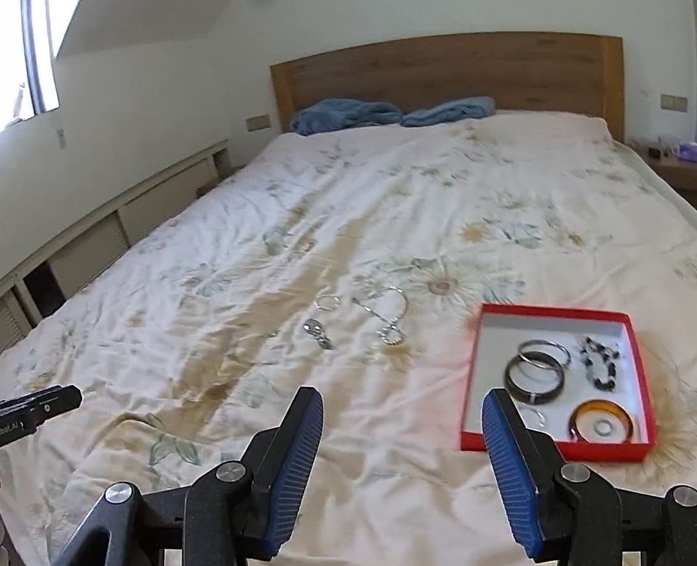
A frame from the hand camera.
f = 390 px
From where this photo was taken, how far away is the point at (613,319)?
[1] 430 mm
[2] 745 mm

[1] 430 mm

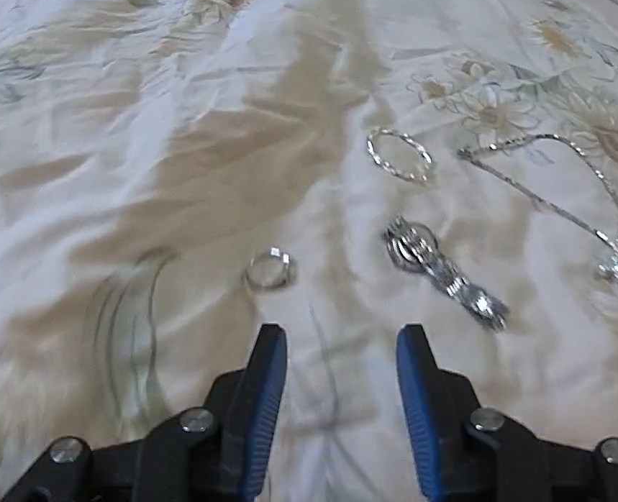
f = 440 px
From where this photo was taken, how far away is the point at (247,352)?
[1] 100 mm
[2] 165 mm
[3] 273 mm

[2] 165 mm

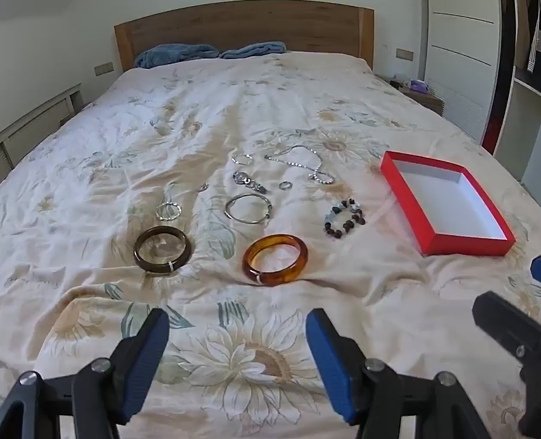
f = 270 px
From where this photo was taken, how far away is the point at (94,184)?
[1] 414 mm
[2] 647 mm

[1] 414 mm

